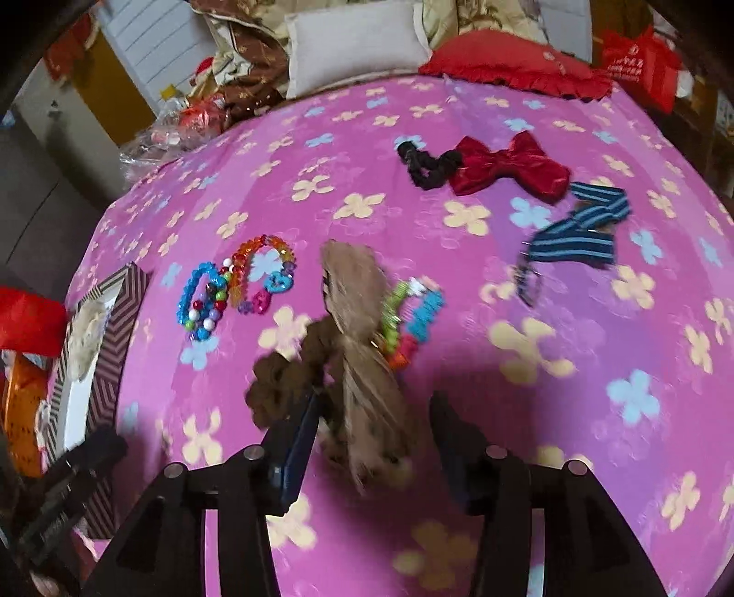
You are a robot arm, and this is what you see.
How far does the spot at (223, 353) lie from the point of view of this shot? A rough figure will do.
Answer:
19 cm
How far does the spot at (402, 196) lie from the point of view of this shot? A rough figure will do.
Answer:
22 cm
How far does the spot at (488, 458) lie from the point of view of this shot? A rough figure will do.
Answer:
7 cm
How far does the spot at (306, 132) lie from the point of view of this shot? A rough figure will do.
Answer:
34 cm
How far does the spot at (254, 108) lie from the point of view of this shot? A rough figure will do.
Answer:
58 cm
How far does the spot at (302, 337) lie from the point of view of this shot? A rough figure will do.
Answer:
18 cm
